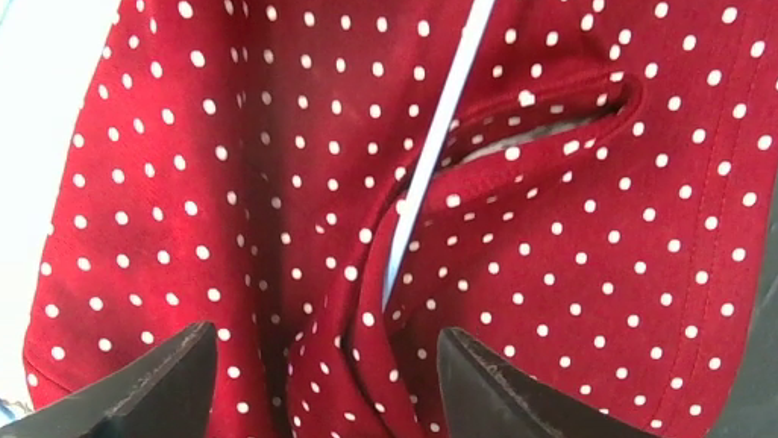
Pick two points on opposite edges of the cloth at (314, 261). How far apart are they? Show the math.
Real size ≈ 21.3 cm
Edges: (43, 261), (759, 261)
Size in the image = 759 - 43 = 716 px
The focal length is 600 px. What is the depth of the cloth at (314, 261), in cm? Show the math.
Distance = focal length * real size / size in the image = 600 * 21.3 / 716 = 17.8 cm
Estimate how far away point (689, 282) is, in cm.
18.1
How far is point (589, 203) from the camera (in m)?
0.182
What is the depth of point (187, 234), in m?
0.165
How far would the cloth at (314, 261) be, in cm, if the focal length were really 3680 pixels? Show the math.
Distance = focal length * real size / size in the image = 3680 * 21.3 / 716 = 109.5 cm
